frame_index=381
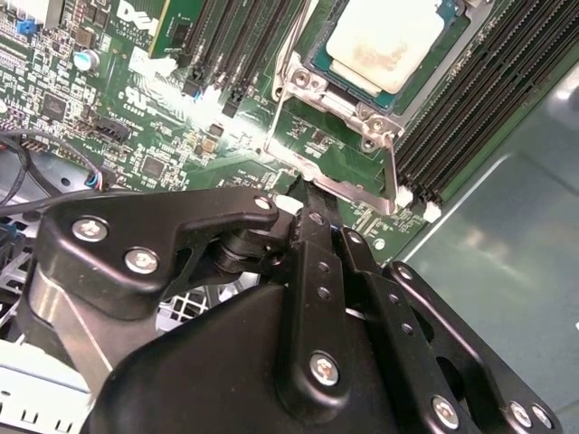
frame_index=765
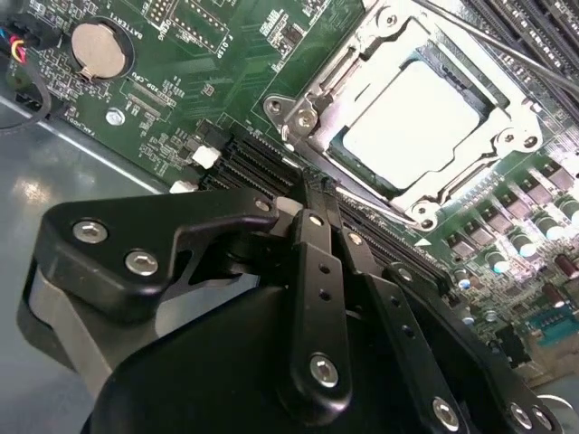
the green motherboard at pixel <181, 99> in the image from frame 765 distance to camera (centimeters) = 14.9
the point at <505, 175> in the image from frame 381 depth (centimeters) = 18.8
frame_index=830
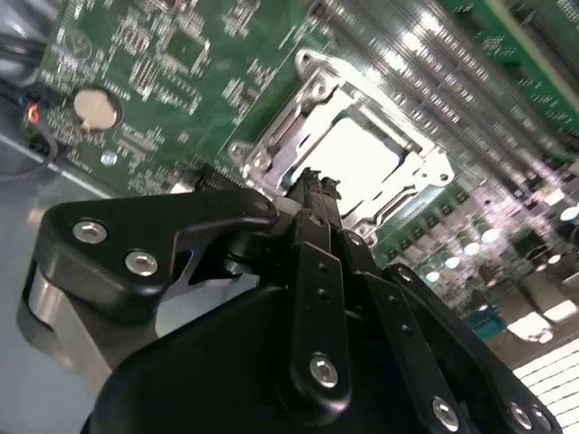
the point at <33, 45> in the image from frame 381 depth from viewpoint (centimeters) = 17.4
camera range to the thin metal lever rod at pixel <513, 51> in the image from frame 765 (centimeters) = 13.1
